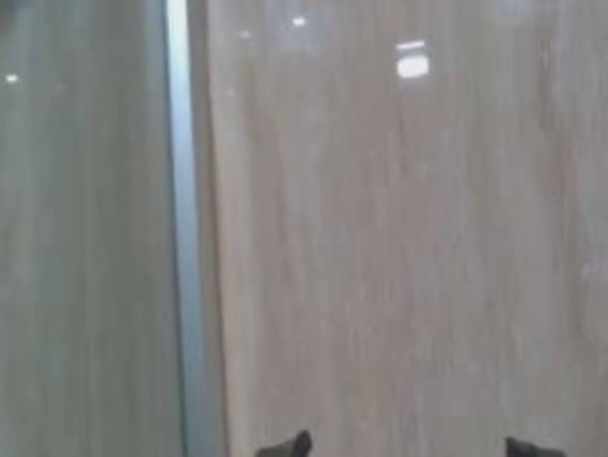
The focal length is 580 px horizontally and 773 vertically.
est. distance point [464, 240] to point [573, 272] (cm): 8
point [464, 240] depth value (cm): 43
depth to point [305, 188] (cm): 46
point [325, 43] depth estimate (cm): 48
